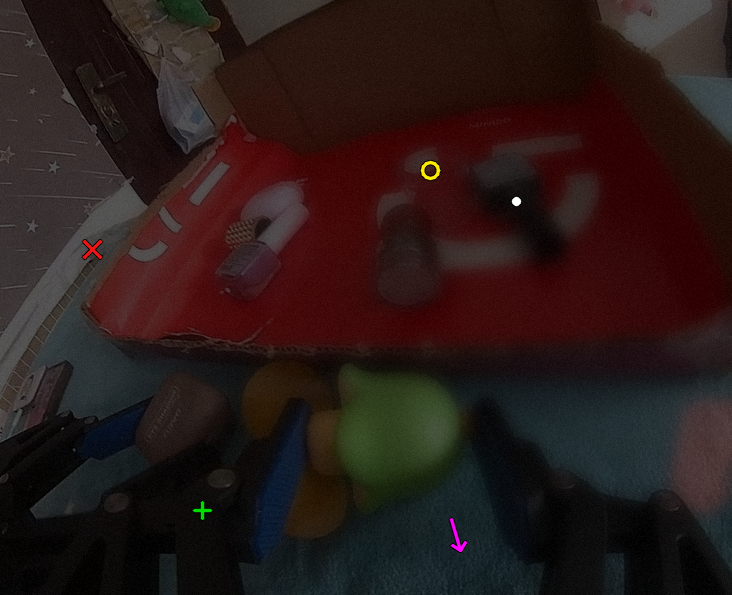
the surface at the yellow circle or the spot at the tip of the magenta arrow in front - the spot at the tip of the magenta arrow
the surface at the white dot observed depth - 16.8 cm
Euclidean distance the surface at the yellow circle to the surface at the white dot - 9.9 cm
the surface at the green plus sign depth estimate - 6.4 cm
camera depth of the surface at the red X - 67.1 cm
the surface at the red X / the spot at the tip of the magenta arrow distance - 87.8 cm
